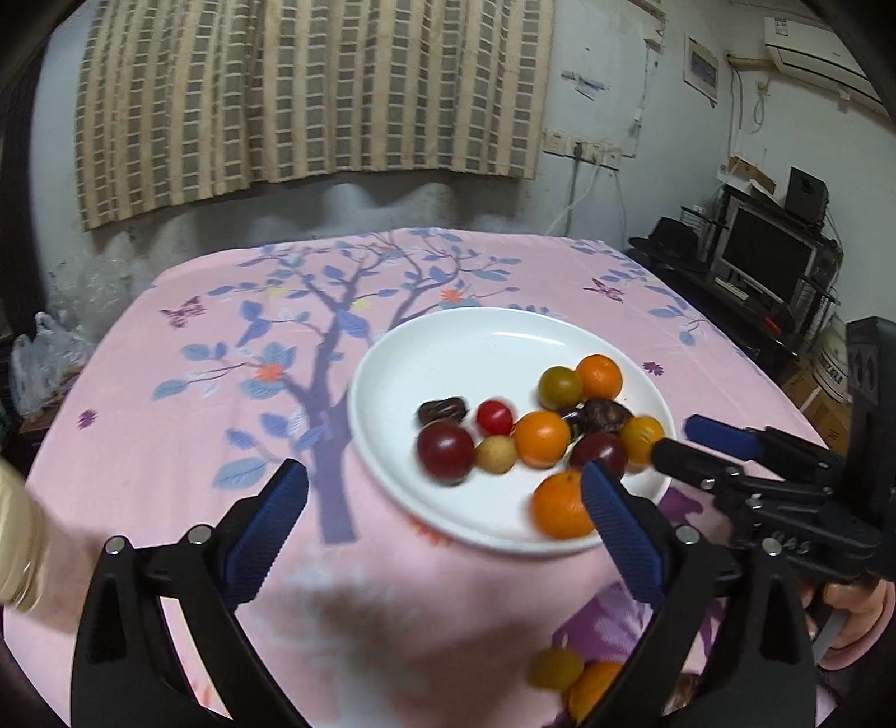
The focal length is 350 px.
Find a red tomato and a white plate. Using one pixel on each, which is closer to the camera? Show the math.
Red tomato: at (494, 418), depth ~ 22.8 cm
White plate: at (426, 359), depth ~ 30.6 cm
Comparison: 22.8 < 30.6
Closer: red tomato
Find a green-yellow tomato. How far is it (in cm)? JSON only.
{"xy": [559, 387], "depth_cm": 25.6}
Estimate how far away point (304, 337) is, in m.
0.33
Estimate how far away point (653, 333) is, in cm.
39.7
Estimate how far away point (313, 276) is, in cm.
42.9
